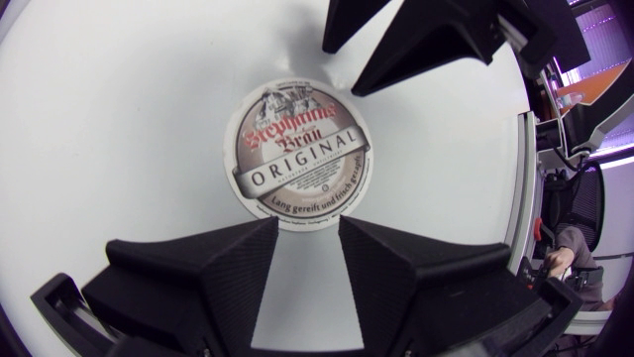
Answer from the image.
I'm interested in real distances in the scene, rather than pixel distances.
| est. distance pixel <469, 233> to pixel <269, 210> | 21.0 centimeters |
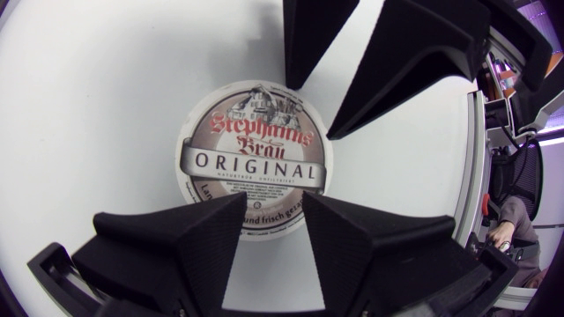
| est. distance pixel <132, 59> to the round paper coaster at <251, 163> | 10.8 centimeters |
